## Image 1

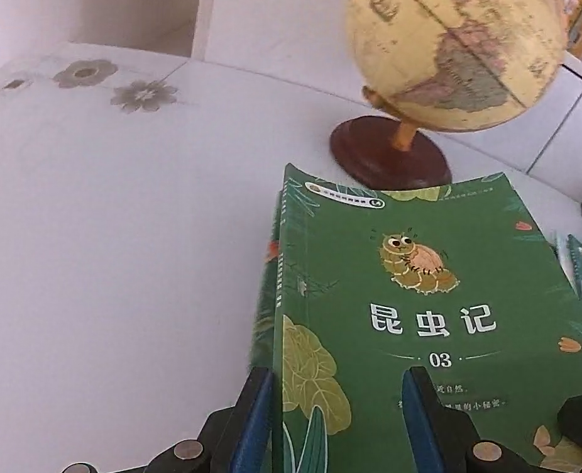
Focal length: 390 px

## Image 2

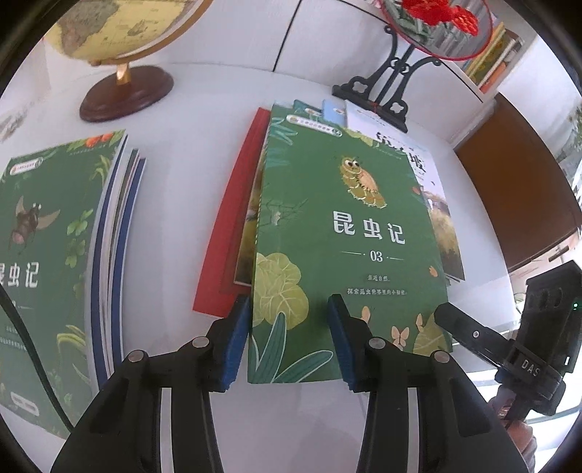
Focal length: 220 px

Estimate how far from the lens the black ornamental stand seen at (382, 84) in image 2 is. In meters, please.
0.293 m
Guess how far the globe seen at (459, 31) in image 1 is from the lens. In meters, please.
0.214 m
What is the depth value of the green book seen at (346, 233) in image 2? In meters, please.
0.150 m
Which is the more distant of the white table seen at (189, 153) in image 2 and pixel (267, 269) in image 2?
The white table seen at (189, 153) in image 2
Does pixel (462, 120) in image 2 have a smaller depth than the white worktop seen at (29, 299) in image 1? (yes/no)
No
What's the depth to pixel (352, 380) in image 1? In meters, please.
0.135 m
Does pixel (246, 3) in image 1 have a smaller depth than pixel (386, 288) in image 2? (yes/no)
No
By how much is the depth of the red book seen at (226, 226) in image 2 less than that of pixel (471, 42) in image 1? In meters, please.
0.066 m
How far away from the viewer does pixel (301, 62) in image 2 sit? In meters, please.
0.291 m
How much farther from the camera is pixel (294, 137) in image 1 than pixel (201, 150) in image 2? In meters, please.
0.210 m
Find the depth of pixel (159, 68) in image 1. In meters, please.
0.448 m
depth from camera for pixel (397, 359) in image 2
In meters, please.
0.064 m
